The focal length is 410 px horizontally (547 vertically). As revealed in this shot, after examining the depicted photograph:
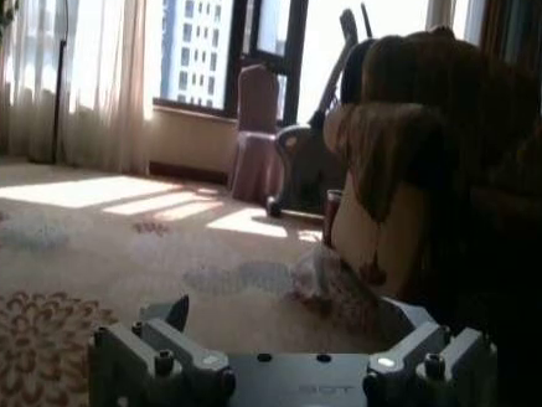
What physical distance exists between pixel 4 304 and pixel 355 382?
4.727 ft

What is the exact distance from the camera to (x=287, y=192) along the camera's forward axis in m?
3.117

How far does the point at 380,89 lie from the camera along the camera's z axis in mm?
1905

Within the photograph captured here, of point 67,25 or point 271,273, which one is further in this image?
point 67,25

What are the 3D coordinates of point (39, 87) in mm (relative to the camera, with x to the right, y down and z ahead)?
(-2005, -752, 3404)

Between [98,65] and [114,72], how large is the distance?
0.457ft

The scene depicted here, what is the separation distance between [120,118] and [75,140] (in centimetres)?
42.6

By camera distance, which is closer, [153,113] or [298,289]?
[298,289]

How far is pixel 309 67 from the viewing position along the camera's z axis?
3960 mm

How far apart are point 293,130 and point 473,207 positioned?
176.4cm

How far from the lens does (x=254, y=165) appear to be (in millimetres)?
3342

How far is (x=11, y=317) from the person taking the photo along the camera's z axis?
1.208m

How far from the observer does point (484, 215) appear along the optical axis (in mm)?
1401

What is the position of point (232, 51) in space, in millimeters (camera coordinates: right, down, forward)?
(-376, -1104, 3848)

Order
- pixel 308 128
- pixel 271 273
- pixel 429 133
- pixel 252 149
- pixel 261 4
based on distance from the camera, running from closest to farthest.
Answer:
pixel 429 133, pixel 271 273, pixel 308 128, pixel 252 149, pixel 261 4

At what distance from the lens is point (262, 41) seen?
3.813 meters

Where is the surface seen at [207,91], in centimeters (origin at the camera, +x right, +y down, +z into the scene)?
(-61.9, -82.1, 387.9)

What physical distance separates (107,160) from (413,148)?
9.529 feet

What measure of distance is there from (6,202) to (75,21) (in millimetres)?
1709

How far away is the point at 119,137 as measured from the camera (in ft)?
11.543

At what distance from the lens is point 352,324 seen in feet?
5.179

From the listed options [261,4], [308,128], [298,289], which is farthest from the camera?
[261,4]

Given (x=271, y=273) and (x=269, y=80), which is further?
(x=269, y=80)
